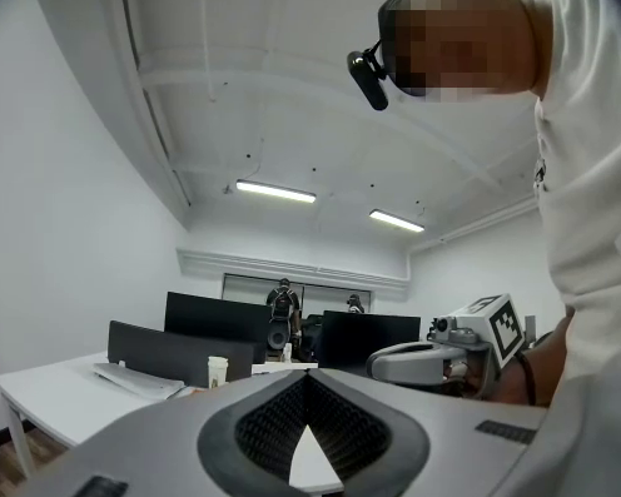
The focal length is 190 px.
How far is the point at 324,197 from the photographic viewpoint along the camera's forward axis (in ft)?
12.33

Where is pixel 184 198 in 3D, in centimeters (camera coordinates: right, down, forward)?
(-264.3, -112.5, 354.6)

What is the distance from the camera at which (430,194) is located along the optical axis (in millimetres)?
3328

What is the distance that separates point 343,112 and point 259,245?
289.6cm

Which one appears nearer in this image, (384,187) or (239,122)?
(239,122)

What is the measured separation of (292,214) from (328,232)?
0.93 metres

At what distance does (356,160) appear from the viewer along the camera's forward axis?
9.559 ft

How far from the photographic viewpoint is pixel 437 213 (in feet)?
12.42

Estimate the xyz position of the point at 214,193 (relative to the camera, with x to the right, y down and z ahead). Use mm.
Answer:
(-2043, -1227, 3782)

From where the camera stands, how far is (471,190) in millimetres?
2924

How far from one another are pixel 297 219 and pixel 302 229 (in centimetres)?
26.6

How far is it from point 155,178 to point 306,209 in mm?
2902

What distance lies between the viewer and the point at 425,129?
6.834ft

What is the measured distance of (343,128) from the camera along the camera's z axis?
7.822 ft

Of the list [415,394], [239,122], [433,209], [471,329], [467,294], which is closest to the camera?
[415,394]

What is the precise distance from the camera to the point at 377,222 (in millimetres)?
4368

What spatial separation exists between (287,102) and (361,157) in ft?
4.46

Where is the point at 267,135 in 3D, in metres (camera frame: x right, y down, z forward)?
(-0.617, -1.669, 2.574)

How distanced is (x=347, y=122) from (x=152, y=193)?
2.85 m

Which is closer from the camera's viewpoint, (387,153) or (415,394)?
(415,394)

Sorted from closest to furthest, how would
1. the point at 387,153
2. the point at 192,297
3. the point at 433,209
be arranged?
the point at 192,297 → the point at 387,153 → the point at 433,209

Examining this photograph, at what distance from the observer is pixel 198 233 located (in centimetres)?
375.9

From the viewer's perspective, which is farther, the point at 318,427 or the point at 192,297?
the point at 192,297
